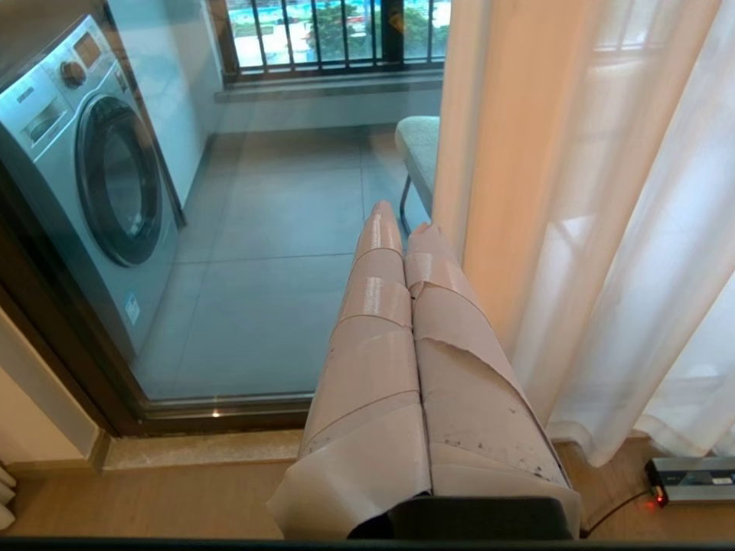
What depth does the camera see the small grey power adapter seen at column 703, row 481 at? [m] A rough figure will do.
1.17
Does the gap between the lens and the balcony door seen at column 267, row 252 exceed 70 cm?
yes
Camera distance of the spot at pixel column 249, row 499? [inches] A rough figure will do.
47
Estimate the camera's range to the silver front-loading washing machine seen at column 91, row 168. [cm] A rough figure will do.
81
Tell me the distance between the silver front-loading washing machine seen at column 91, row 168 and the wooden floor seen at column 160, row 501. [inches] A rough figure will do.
33
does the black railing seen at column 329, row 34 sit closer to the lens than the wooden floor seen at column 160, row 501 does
yes
